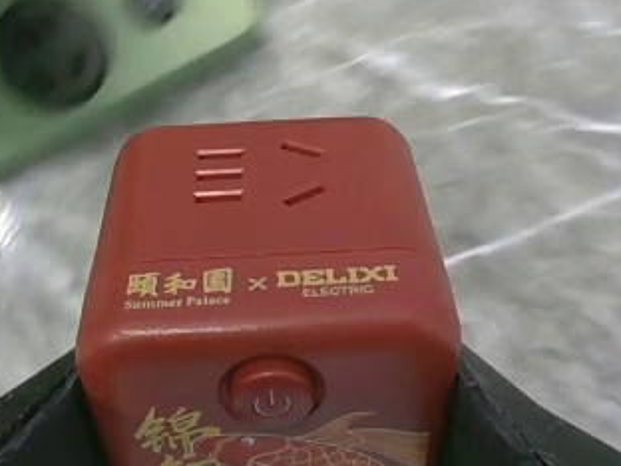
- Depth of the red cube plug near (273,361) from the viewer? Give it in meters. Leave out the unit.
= 0.111
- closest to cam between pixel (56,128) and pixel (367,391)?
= pixel (367,391)
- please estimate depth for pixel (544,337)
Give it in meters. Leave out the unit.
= 0.296
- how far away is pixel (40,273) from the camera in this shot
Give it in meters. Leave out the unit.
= 0.279
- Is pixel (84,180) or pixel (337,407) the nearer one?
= pixel (337,407)
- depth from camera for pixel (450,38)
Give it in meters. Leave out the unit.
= 0.283
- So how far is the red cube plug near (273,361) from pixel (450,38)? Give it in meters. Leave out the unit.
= 0.201
